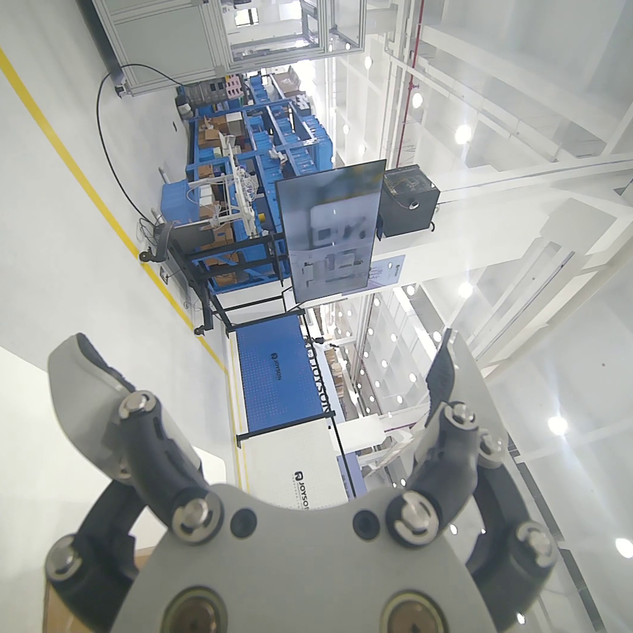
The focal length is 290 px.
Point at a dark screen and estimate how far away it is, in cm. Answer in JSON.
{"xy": [328, 232], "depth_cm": 252.7}
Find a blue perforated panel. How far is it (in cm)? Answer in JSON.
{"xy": [274, 371], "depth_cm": 368.9}
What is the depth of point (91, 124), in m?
1.634
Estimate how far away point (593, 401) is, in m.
3.897
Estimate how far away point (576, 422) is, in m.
4.059
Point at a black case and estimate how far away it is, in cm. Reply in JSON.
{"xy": [410, 201], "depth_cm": 318.0}
